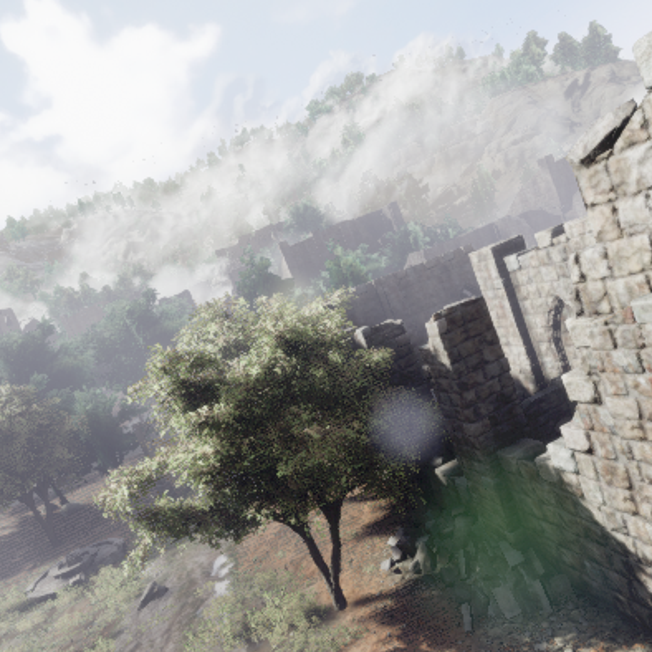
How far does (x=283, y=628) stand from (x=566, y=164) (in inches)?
2554

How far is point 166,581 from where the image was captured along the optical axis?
18.7 metres

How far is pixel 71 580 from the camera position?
21.3 meters

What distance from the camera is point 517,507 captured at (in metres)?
11.3

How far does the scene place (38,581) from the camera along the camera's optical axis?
2307cm

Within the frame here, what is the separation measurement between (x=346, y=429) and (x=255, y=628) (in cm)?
672

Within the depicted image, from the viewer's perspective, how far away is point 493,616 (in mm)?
10530

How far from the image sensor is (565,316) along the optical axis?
15.5 meters

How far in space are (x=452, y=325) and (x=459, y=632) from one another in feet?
20.8

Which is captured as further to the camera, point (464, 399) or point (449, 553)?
point (449, 553)

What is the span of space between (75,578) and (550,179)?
2427 inches

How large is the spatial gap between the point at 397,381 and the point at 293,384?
15.8 feet

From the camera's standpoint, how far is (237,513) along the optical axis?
11033 millimetres

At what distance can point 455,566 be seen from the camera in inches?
491

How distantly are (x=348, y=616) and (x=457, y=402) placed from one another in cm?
601

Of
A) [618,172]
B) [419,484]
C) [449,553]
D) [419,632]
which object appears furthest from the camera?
[419,484]

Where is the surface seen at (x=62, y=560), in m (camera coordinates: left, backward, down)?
(12.21, -24.42, 10.93)

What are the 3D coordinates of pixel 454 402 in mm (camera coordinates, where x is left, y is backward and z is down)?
(-2843, -11490, 1723)

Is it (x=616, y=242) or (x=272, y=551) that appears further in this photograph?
(x=272, y=551)

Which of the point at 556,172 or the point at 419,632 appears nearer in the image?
the point at 419,632

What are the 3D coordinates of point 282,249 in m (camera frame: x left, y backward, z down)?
(6.00, -75.32, -10.57)

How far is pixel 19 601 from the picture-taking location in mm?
21204

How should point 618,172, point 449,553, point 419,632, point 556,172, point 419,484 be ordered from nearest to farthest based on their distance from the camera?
1. point 618,172
2. point 419,632
3. point 449,553
4. point 419,484
5. point 556,172
